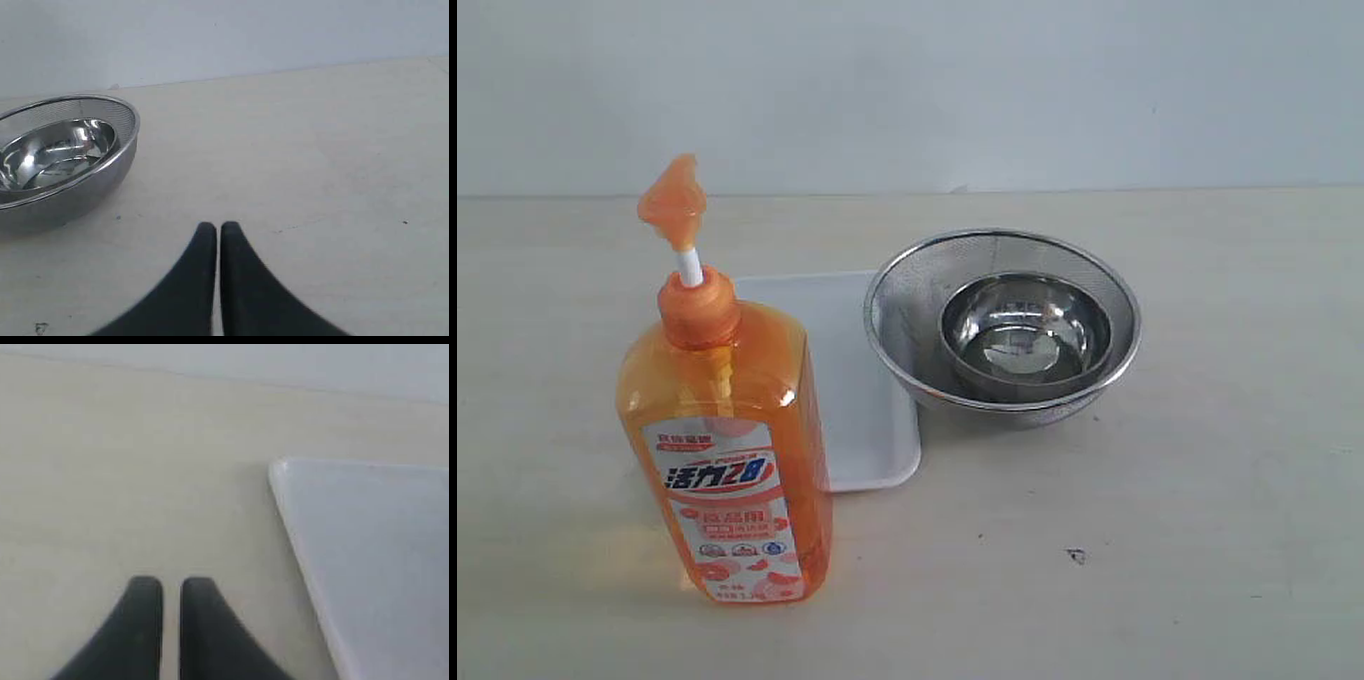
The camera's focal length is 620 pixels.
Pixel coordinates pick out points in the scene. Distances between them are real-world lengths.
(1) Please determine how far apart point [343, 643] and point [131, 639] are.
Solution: 304mm
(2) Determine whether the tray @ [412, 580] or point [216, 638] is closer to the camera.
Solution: Point [216, 638]
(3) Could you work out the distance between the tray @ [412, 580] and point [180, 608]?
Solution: 367mm
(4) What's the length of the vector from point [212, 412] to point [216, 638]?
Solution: 519mm
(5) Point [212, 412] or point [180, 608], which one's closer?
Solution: Point [180, 608]
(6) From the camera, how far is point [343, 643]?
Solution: 375mm
